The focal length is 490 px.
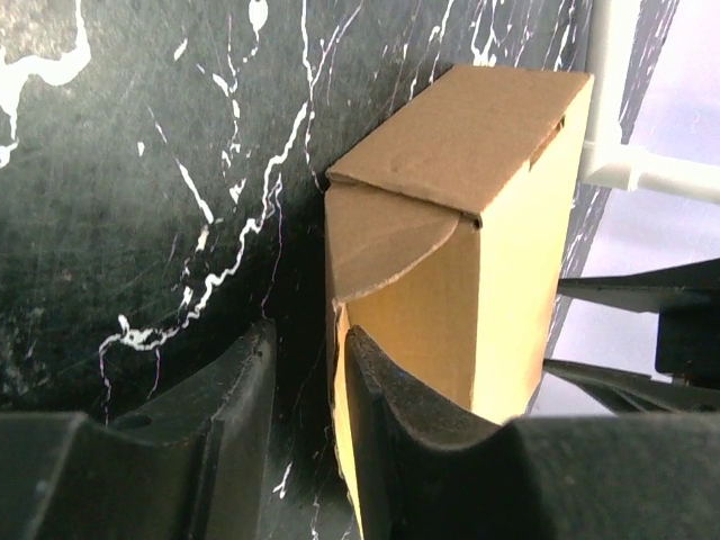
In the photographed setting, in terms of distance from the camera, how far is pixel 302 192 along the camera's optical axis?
0.472 ft

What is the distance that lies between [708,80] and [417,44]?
648 mm

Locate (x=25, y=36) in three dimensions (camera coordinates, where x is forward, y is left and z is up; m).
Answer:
(0.074, 0.054, 0.038)

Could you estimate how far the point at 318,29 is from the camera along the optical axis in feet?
0.424

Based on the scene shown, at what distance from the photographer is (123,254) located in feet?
0.329

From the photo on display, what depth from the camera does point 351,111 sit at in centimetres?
15.2

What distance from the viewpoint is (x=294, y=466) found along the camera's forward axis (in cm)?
19.2

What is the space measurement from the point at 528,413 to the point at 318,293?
2.111 feet

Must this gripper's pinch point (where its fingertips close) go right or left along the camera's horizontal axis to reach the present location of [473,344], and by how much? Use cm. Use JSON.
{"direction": "right", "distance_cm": 5.1}

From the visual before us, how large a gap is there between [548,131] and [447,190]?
4.2 cm

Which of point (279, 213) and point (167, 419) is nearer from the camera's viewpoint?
point (167, 419)

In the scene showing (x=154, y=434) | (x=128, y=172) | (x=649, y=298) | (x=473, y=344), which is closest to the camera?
(x=154, y=434)

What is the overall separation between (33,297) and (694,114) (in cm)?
76.9

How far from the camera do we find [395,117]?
0.554ft

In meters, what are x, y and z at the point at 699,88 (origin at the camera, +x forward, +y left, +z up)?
(0.649, -0.425, 0.228)

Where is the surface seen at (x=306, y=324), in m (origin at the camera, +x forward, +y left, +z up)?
(0.168, 0.019, -0.019)

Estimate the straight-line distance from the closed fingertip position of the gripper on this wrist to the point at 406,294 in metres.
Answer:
0.033

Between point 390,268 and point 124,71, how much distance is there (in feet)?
0.229

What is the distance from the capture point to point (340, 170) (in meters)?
0.148

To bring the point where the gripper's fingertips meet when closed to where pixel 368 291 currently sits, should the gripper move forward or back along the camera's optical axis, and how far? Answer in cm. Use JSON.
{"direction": "back", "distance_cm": 3.4}

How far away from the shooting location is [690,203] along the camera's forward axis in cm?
65.2

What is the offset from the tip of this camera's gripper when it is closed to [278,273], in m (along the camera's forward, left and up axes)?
(-0.002, 0.009, 0.018)

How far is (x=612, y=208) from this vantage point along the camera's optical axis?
69.0 centimetres

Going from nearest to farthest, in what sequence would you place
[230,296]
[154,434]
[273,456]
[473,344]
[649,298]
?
[154,434] → [230,296] → [473,344] → [273,456] → [649,298]

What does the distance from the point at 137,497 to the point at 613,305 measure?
33.1cm

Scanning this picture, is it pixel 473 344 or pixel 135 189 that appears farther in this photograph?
pixel 473 344
